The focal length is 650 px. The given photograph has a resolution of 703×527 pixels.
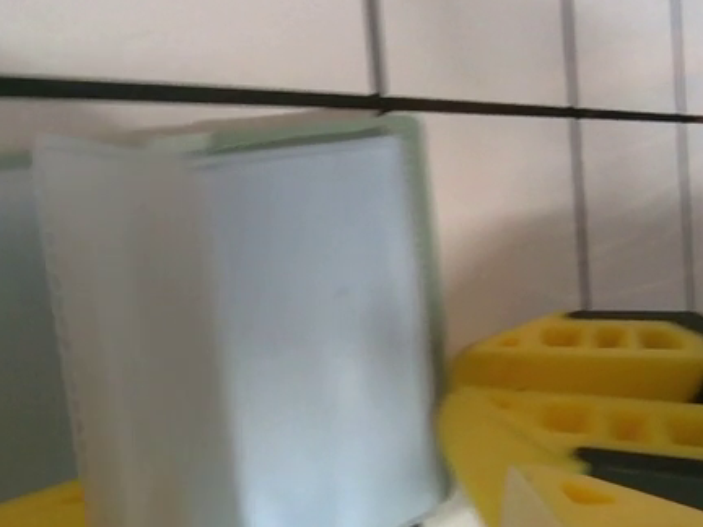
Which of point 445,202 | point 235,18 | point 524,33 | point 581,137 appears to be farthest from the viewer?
point 581,137

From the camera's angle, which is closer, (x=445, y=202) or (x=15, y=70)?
(x=15, y=70)

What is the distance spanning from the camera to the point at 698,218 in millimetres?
314

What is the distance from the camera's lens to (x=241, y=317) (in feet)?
0.414

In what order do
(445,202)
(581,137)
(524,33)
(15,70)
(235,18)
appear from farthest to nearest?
(581,137) > (524,33) > (445,202) > (235,18) > (15,70)

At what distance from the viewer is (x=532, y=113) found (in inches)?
8.41

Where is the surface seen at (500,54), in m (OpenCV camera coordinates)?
(0.046, -0.065, 0.200)

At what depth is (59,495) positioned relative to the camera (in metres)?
0.079

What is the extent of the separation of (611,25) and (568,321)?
0.135 meters

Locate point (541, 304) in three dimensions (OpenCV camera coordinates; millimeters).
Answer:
(63, 14, 217)

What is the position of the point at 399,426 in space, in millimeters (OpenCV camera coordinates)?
(12, 40, 158)

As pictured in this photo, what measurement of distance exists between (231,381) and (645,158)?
21.8 cm

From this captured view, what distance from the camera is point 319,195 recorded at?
14.0 centimetres

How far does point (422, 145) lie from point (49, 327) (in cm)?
10.7

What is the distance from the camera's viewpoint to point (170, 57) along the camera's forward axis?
12.4cm

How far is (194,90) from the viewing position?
12.8 cm

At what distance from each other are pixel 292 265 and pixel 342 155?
28mm

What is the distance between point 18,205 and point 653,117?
261 millimetres

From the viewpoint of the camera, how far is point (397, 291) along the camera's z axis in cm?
15.7

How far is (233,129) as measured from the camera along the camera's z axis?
0.439ft

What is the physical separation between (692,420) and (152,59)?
0.132 meters

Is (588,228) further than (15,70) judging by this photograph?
Yes
